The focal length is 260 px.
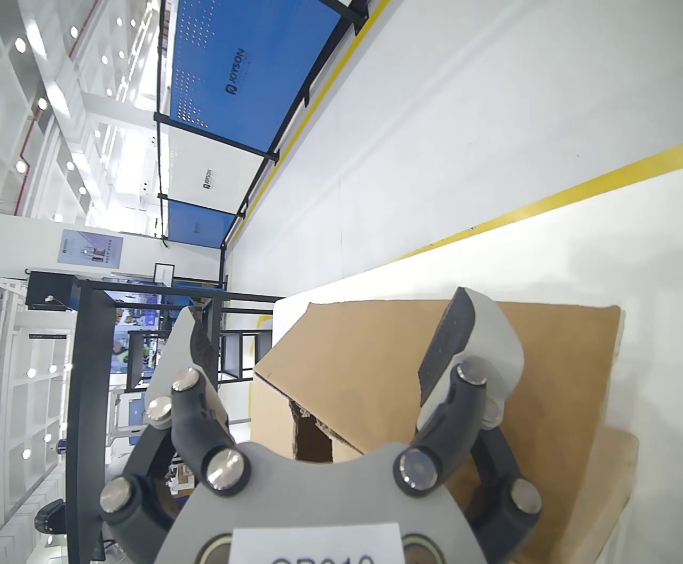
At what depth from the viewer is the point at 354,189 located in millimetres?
1517

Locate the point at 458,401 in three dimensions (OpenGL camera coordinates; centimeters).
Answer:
(3.3, -3.1, -6.8)

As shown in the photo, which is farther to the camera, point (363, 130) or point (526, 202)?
point (363, 130)

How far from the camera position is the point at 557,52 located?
2.165 feet

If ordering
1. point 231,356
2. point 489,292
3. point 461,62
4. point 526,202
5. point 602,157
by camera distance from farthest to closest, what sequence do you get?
1. point 231,356
2. point 461,62
3. point 526,202
4. point 602,157
5. point 489,292

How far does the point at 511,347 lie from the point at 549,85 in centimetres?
104.4

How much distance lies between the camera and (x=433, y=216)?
1027mm

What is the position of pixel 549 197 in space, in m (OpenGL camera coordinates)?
(0.610, 0.247, -0.687)

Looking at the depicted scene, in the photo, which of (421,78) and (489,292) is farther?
(421,78)

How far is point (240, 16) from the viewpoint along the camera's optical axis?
150.6 centimetres

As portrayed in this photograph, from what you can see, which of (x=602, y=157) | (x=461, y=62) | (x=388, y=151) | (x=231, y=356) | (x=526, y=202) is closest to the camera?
(x=602, y=157)

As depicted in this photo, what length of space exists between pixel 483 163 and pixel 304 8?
1.634 meters

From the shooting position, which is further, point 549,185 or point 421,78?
point 421,78

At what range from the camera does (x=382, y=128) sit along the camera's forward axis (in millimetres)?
1356

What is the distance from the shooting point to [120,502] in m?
0.061

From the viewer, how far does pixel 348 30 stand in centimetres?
170.5

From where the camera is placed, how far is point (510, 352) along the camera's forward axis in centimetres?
7.7

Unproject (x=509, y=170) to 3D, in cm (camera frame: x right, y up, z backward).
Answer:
(55.8, 36.4, -78.0)

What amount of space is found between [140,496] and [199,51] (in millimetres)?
2539

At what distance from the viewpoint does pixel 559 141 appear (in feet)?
2.179

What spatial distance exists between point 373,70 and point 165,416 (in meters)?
1.965

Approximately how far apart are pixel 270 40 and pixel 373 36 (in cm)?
71.9

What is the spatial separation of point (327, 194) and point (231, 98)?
1287 millimetres
